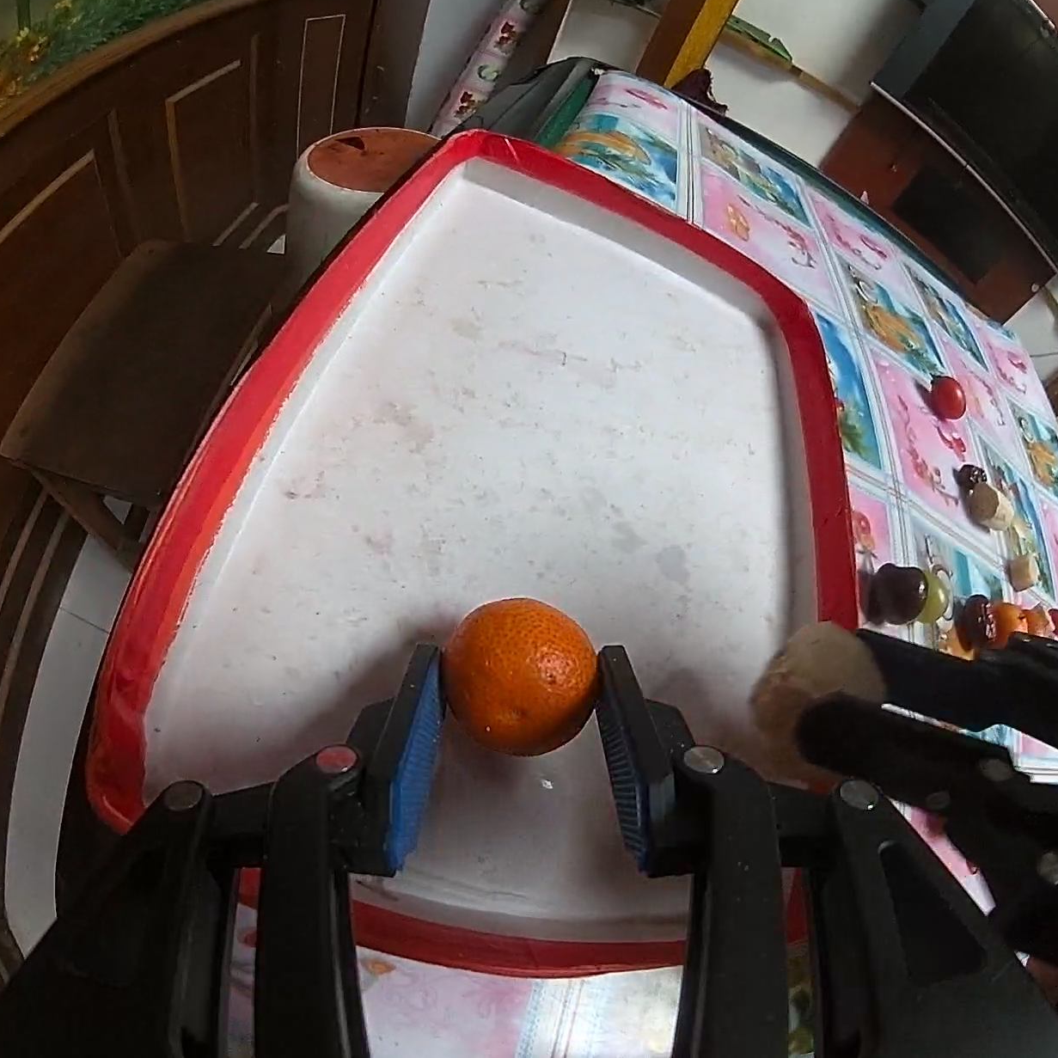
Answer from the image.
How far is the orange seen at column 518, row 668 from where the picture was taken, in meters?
I'd say 0.103 m.
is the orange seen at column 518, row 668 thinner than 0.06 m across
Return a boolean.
true
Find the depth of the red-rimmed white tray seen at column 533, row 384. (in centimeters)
About 18.6 cm from the camera.
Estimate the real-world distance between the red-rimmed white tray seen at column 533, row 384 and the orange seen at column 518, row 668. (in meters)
~0.114 m
